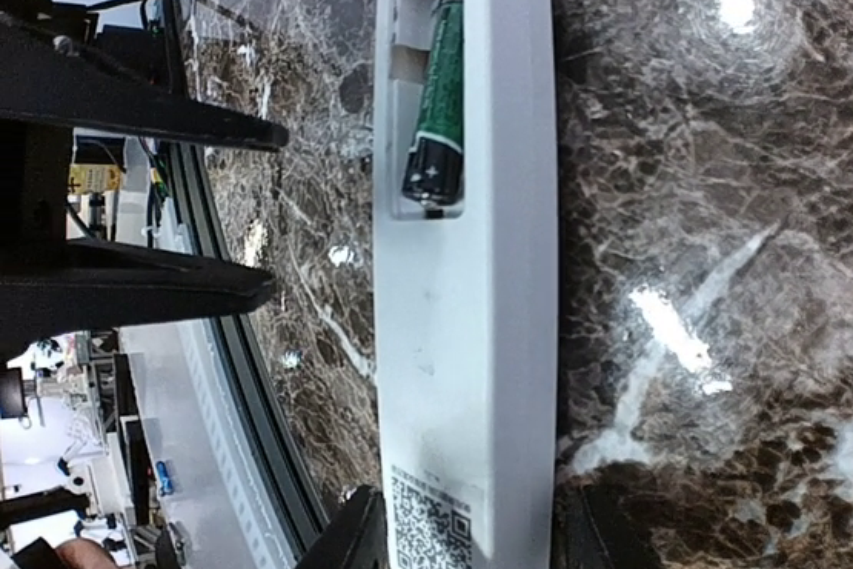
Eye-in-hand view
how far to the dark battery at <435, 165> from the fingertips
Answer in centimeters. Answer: 6.6
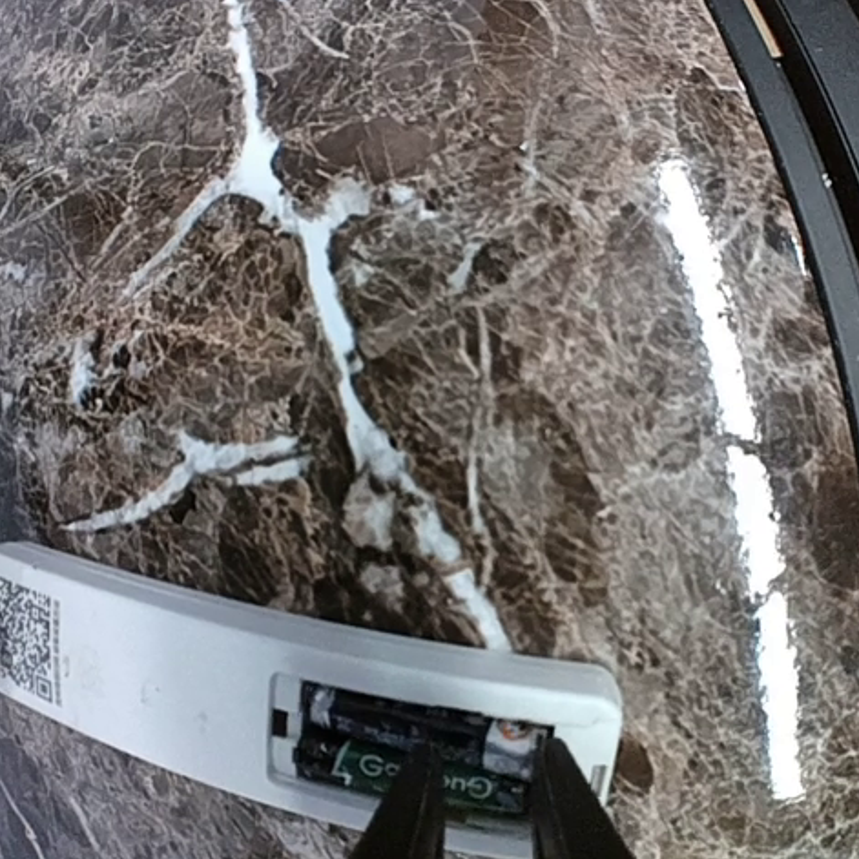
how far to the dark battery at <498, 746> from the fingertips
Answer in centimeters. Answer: 0.7
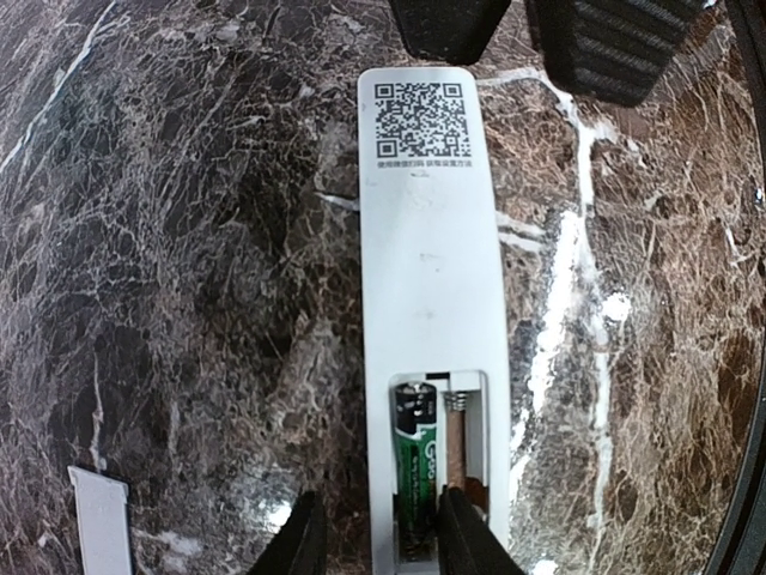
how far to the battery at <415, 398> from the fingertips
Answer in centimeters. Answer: 3.0
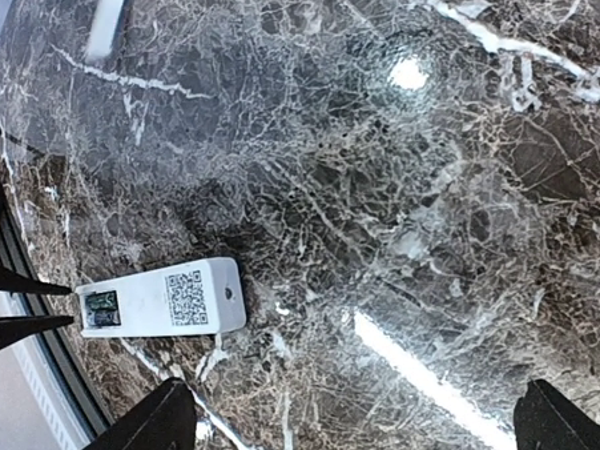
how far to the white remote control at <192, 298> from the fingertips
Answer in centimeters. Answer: 13.3
